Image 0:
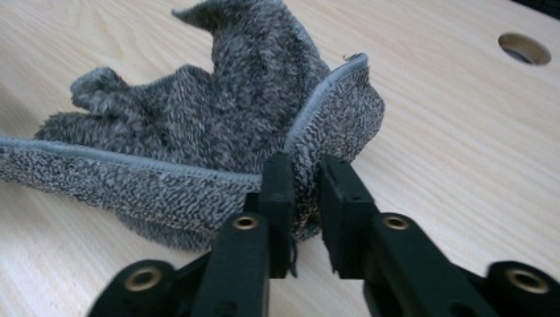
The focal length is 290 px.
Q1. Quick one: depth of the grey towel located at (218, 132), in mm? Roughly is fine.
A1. ~166 mm

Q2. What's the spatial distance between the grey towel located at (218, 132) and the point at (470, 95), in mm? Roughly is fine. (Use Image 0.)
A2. ~214 mm

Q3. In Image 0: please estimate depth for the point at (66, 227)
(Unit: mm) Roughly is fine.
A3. ~156 mm

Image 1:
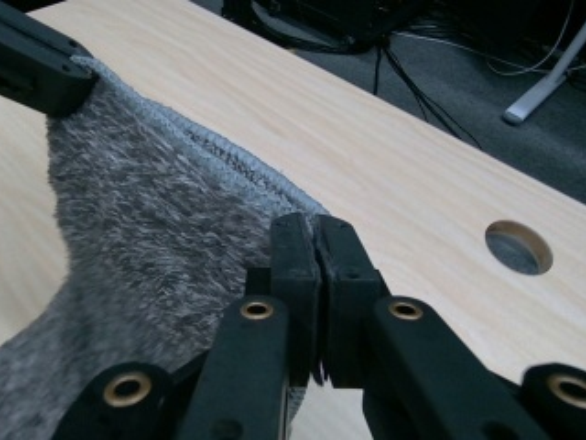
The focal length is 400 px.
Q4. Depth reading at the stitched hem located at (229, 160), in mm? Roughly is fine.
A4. ~125 mm

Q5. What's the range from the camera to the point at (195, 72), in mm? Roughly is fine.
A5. ~400 mm

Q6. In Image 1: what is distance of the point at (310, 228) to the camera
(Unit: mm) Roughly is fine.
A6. ~100 mm

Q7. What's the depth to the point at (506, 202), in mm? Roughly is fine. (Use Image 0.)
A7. ~190 mm

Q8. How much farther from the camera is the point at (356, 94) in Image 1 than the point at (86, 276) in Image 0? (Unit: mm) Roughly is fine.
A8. 265 mm

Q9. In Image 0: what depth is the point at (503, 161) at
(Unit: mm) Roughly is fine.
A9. ~208 mm

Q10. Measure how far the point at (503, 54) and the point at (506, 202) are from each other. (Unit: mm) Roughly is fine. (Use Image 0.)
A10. ~170 mm

